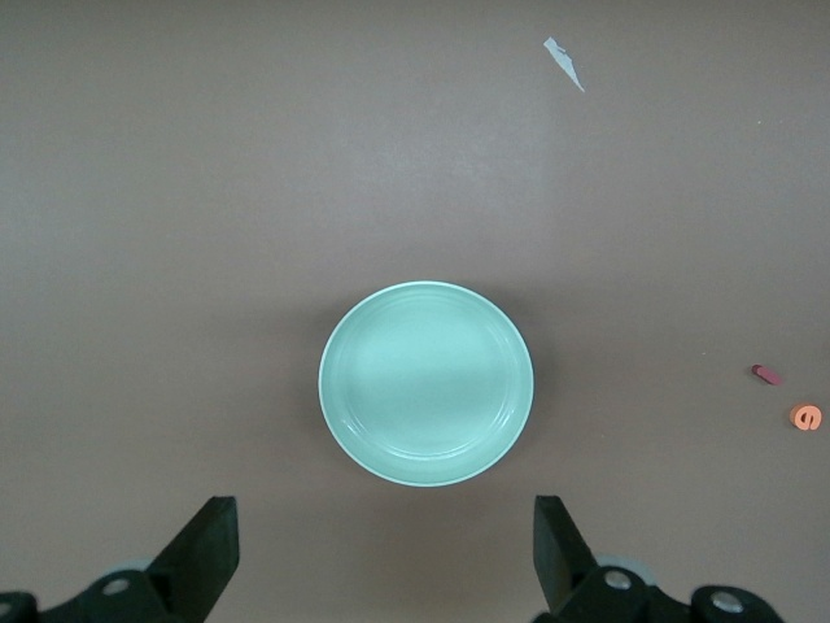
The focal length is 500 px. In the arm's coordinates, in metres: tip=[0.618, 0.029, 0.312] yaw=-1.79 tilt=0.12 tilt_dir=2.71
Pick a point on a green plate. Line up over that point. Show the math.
Green plate: at (428, 370)
Going straight down, the gripper lands at: (416, 315)
Error right in the picture ≈ 0.010 m
Error up in the picture ≈ -0.054 m
Picture right, in the arm's axes = (cos(yaw), sin(yaw)) = (cos(-1.79), sin(-1.79)) = (-0.217, -0.976)
Picture up, in the arm's axes = (-sin(yaw), cos(yaw)) = (0.976, -0.217)
Move = error right × picture right + error up × picture up = 0.010 × (-0.217, -0.976) + (-0.054) × (0.976, -0.217) = (-0.055, 0.002) m
Goal = tip + move = (0.618, 0.029) + (-0.055, 0.002) = (0.563, 0.031) m
Distance to move = √((-0.055)² + 0.002²) = 0.055 m
Lined up to begin with (within 0.02 m)? 0.055 ≥ 0.02, so no
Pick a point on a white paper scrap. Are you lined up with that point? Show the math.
White paper scrap: at (558, 52)
Going straight down, the gripper lands at: (416, 315)
Error right in the picture ≈ 0.128 m
Error up in the picture ≈ 0.228 m
Picture right, in the arm's axes = (cos(yaw), sin(yaw)) = (cos(-1.79), sin(-1.79)) = (-0.217, -0.976)
Picture up, in the arm's axes = (-sin(yaw), cos(yaw)) = (0.976, -0.217)
Move = error right × picture right + error up × picture up = 0.128 × (-0.217, -0.976) + 0.228 × (0.976, -0.217) = (0.195, -0.174) m
Goal = tip + move = (0.618, 0.029) + (0.195, -0.174) = (0.813, -0.145) m
Distance to move = √(0.195² + (-0.174)²) = 0.261 m
Lined up (within 0.02 m)? 0.261 ≥ 0.02, so no
